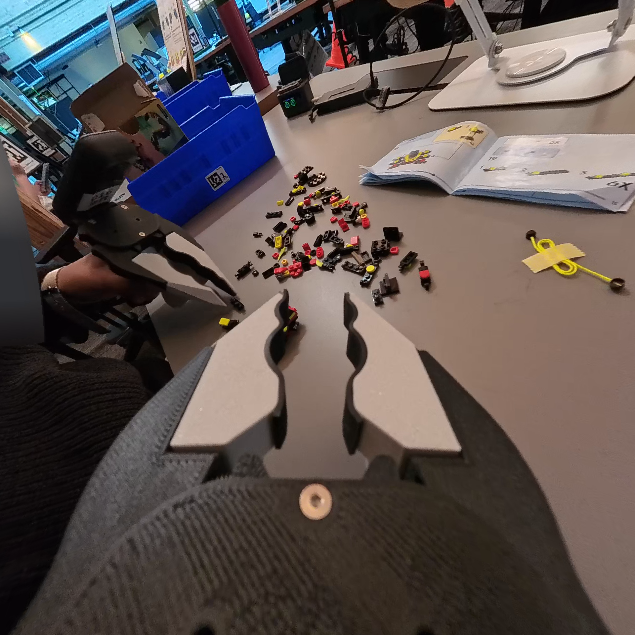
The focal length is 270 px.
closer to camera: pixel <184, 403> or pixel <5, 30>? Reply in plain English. Should be pixel <184, 403>.
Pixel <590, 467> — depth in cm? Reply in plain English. Estimated at 13.2cm.
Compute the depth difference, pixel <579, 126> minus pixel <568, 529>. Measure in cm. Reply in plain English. The gap is 14.6cm.
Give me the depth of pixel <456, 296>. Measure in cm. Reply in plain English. Estimated at 21.3cm.
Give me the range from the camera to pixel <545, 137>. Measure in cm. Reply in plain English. Maybe 27.4cm.
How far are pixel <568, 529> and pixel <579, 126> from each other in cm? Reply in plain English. approx 35.8cm
